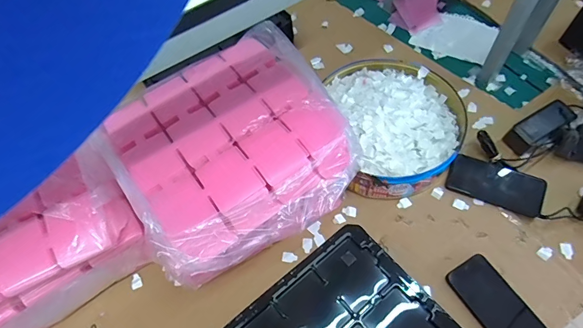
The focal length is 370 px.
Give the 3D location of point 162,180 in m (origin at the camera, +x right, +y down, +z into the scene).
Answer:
(-0.199, 0.026, 0.578)

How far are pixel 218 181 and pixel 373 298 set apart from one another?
29.9 cm

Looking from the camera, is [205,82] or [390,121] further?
[390,121]

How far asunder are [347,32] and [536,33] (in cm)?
44.2

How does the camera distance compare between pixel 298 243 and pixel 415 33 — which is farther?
pixel 415 33

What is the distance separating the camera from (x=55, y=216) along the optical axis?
558 millimetres

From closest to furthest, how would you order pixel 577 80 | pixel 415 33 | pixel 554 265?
pixel 554 265 < pixel 577 80 < pixel 415 33

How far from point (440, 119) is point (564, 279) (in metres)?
0.35

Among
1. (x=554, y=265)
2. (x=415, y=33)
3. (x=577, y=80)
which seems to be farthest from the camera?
(x=415, y=33)

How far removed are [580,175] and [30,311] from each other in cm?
99.2

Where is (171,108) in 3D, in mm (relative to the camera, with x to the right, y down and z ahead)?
(-207, -95, 648)

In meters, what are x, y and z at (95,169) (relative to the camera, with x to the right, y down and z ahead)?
(-0.311, 0.008, 0.595)

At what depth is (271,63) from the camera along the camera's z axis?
0.68 metres

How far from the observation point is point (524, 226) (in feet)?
2.21

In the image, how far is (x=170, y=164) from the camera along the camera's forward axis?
59.1 centimetres

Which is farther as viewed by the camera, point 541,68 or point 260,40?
point 541,68

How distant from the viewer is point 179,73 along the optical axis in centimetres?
68.3

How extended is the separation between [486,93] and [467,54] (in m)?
0.13

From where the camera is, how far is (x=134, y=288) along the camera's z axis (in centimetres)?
67.9

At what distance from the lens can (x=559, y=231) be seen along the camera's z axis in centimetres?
67.1

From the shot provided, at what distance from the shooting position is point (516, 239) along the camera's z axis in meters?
0.67

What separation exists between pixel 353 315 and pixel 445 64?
63.4 centimetres

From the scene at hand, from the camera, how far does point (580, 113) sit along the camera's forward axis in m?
0.75
